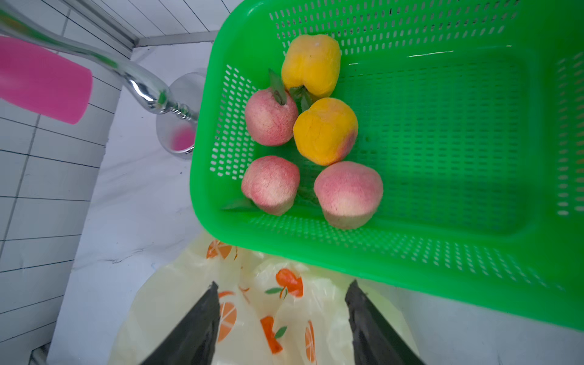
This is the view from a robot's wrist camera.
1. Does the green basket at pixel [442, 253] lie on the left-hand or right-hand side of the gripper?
Right.
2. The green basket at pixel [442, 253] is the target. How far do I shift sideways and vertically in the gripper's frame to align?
5.3 in right and 1.6 in down.
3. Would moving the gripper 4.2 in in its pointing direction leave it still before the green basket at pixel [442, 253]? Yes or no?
no
